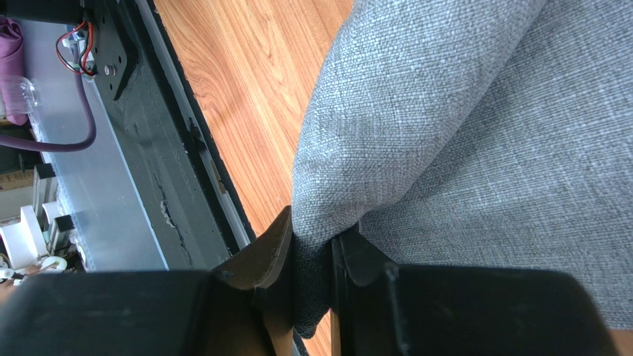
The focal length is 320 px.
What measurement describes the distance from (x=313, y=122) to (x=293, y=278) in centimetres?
5.6

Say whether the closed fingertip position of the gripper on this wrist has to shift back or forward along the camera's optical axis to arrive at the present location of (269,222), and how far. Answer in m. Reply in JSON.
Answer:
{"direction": "forward", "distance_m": 0.050}

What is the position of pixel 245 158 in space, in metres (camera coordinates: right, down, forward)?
(-0.042, -0.012, 0.201)

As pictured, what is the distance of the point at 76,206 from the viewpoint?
0.547 meters

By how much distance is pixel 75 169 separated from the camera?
1.623ft

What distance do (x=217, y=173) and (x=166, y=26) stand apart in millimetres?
112

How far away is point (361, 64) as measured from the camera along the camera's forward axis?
104mm

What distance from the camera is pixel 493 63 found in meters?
0.092

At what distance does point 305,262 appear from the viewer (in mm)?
110

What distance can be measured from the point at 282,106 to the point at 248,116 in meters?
0.031

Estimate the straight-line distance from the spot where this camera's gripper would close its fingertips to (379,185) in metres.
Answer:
0.048

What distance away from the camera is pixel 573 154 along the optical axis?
0.308ft

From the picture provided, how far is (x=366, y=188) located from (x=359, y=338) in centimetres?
5.6

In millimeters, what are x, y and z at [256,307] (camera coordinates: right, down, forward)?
(-11, 25, 61)

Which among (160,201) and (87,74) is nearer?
(160,201)

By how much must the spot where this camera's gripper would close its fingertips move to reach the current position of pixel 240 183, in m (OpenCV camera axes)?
(-0.047, -0.013, 0.061)

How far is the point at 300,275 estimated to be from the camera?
4.35 inches

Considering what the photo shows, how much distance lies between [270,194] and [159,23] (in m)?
0.167

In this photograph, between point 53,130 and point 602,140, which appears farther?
point 53,130

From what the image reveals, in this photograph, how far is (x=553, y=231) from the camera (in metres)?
0.101

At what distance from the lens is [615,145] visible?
8.7 centimetres

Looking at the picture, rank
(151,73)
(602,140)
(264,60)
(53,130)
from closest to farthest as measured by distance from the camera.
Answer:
(602,140) < (264,60) < (151,73) < (53,130)

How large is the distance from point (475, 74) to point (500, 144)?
2.7 centimetres

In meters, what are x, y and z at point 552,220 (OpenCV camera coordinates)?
(0.076, 0.014, 0.101)

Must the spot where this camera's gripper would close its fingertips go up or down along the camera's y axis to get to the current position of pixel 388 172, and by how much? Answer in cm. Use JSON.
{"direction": "up", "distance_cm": 1.9}

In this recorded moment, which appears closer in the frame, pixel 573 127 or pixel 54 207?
pixel 573 127

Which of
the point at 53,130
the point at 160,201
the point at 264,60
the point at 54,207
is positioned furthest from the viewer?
the point at 54,207
